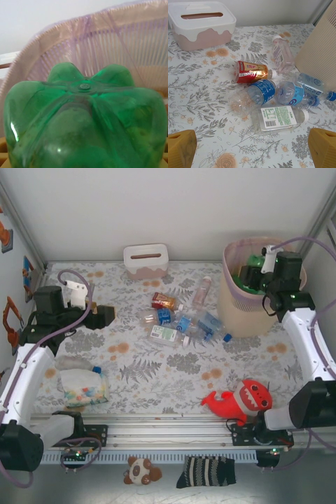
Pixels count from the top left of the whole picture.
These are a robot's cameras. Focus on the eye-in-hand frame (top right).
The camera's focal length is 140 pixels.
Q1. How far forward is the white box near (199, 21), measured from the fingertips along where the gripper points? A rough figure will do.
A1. About 0.37 meters.

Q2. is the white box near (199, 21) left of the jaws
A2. Yes.

